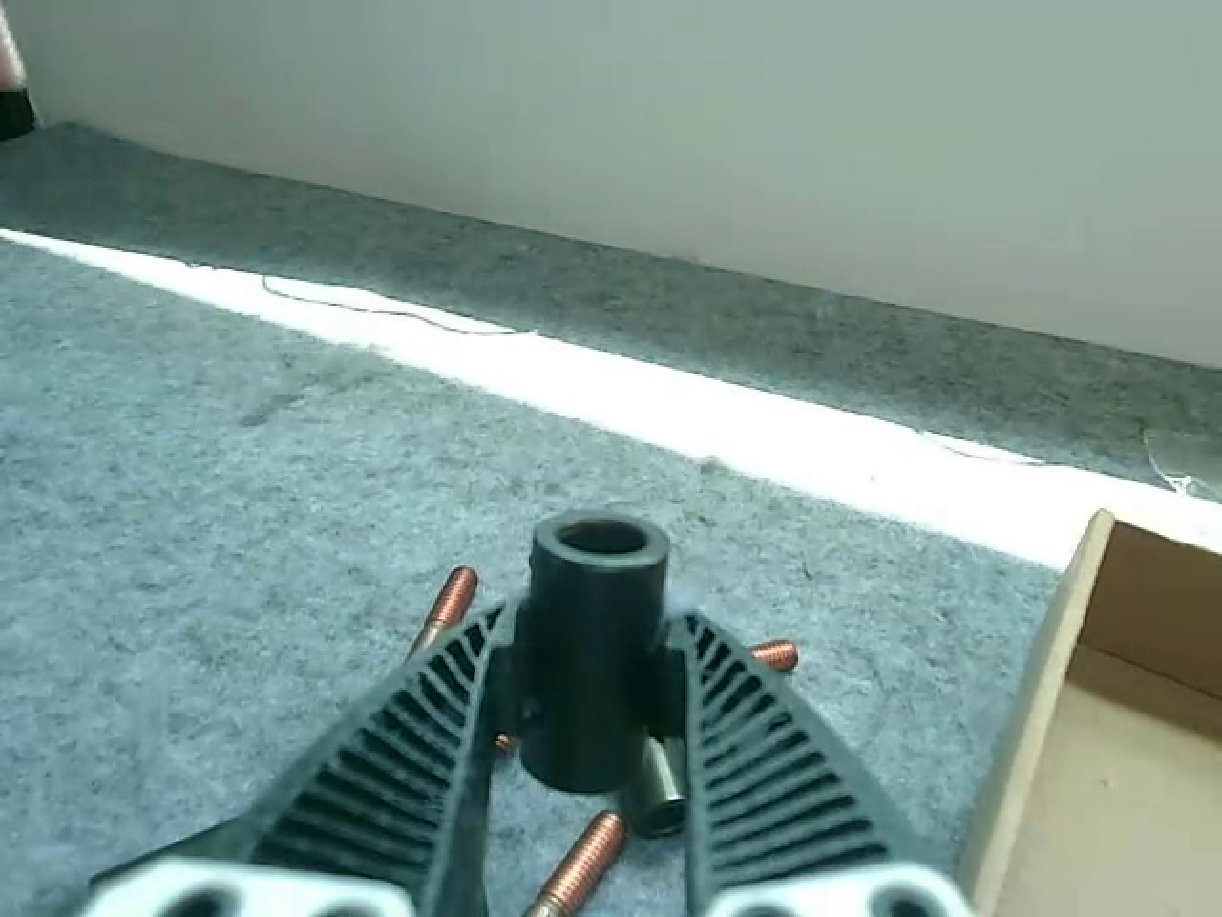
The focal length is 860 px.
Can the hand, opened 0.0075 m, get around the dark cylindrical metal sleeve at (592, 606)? No.
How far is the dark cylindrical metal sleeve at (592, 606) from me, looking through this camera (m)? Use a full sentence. The dark cylindrical metal sleeve at (592, 606) is at a depth of 0.11 m.
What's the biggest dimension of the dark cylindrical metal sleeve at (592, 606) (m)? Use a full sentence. Measured along its longest side, the dark cylindrical metal sleeve at (592, 606) is about 0.04 m.
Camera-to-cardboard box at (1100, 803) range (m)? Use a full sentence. From where the picture was taken, the cardboard box at (1100, 803) is about 0.23 m away.
